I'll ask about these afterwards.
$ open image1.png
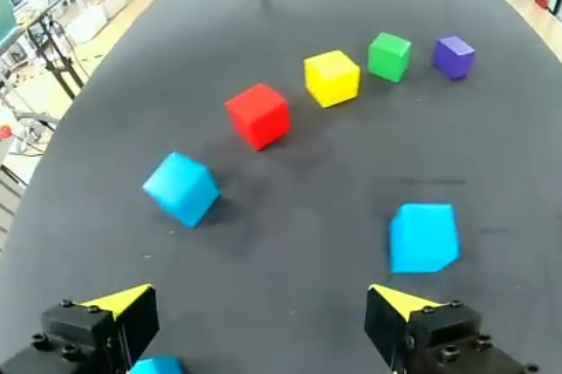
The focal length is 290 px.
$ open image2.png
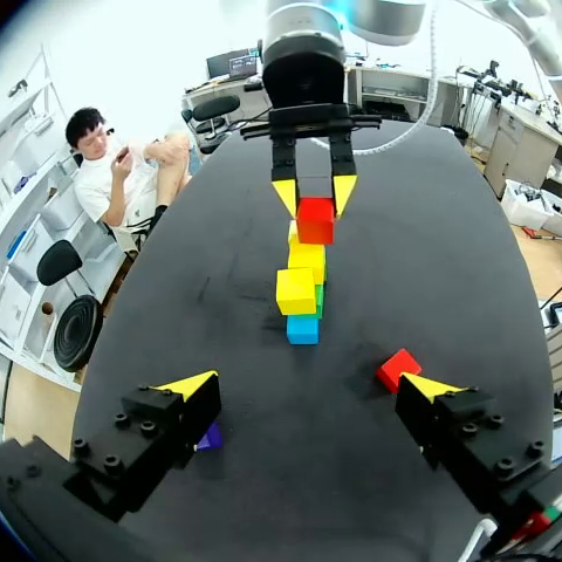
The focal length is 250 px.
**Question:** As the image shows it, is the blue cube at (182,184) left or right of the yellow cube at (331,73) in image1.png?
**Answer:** Left.

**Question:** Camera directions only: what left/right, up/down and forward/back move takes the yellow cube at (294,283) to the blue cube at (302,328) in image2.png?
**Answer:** Right 0.6 centimetres; down 4.4 centimetres; forward 3.9 centimetres.

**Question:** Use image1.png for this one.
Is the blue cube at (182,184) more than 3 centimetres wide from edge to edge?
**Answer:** Yes.

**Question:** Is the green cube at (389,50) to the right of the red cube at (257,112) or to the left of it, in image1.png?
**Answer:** Right.

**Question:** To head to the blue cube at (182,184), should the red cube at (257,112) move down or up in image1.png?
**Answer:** Down.

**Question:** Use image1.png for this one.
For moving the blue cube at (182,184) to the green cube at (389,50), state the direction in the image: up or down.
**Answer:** Up.

